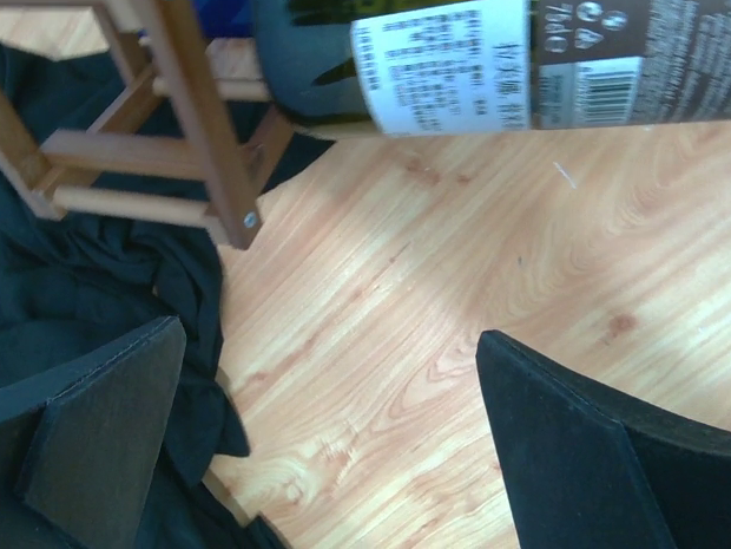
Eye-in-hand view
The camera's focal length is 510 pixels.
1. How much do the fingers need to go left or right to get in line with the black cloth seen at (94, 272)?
20 cm left
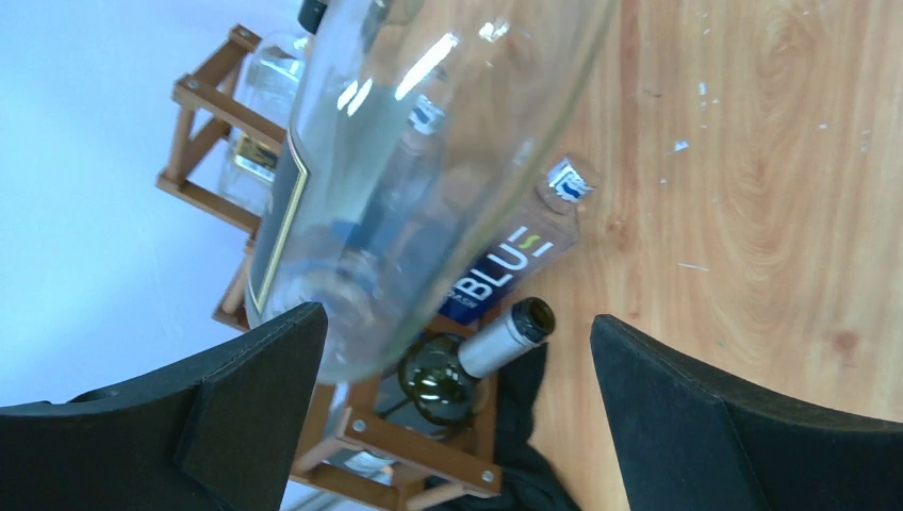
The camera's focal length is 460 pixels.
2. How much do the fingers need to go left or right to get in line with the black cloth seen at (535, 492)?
8 cm right
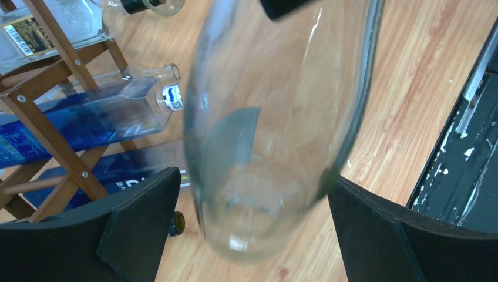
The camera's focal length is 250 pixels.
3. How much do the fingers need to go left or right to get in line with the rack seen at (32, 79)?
25 cm left
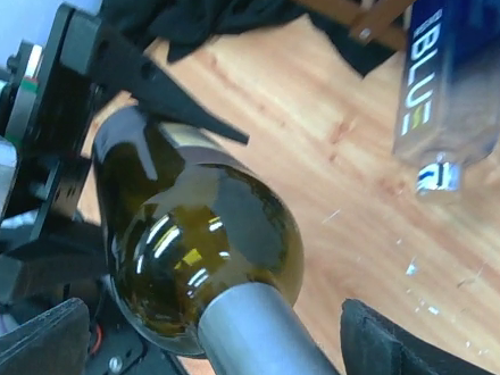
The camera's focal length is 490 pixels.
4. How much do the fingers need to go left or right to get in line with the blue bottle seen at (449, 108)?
17 cm right
